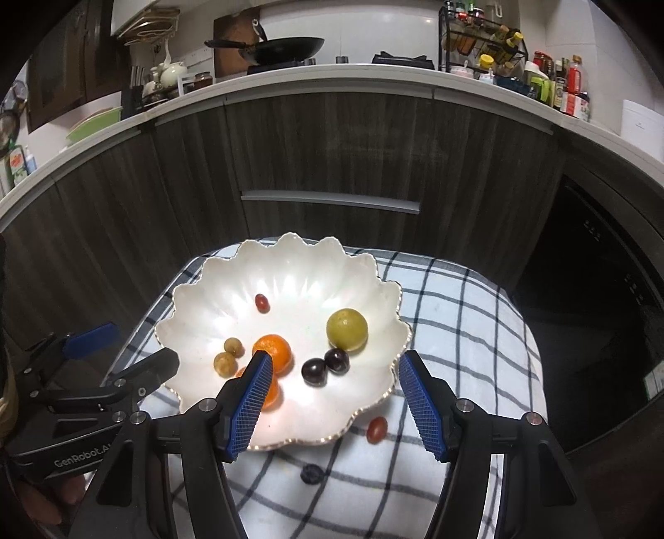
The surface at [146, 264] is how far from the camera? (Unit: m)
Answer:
0.812 metres
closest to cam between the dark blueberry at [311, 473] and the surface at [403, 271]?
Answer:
the dark blueberry at [311, 473]
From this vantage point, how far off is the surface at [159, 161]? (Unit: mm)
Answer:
734 millimetres
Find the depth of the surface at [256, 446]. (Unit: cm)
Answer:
15.8 centimetres
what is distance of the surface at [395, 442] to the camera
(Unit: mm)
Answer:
217 millimetres
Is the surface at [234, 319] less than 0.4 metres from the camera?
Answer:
yep
